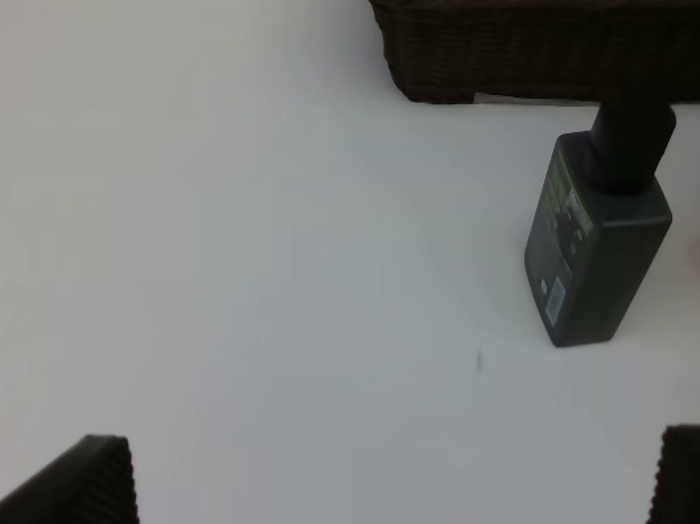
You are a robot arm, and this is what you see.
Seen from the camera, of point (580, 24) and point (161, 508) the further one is point (580, 24).
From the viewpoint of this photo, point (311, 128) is 54.4cm away.
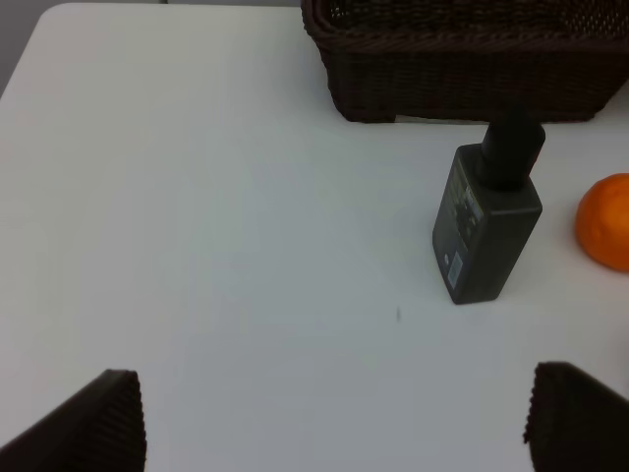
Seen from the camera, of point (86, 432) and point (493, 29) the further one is point (493, 29).
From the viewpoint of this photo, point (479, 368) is 40.3cm away.
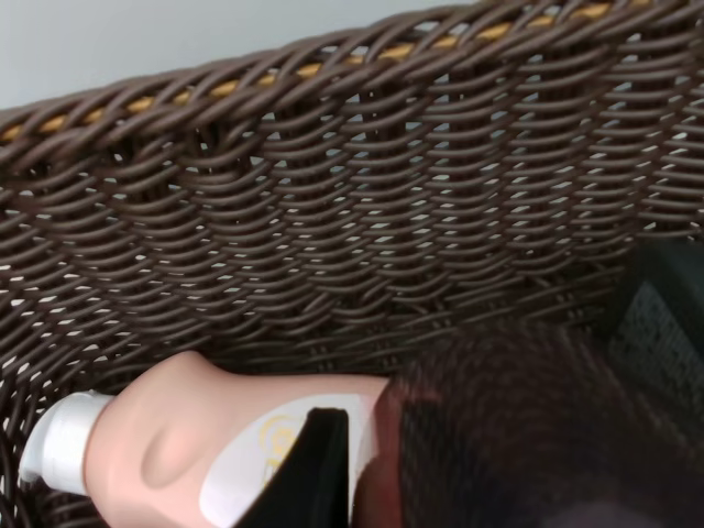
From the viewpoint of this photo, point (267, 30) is 32.7cm away.
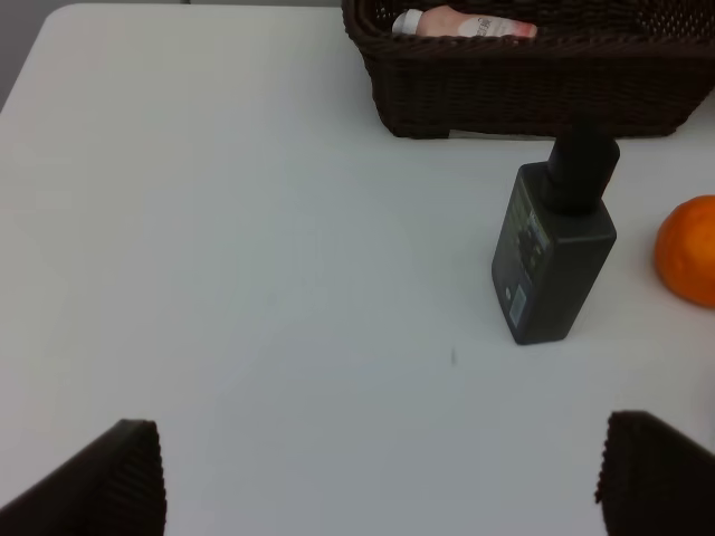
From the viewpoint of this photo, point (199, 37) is 65.3cm away.
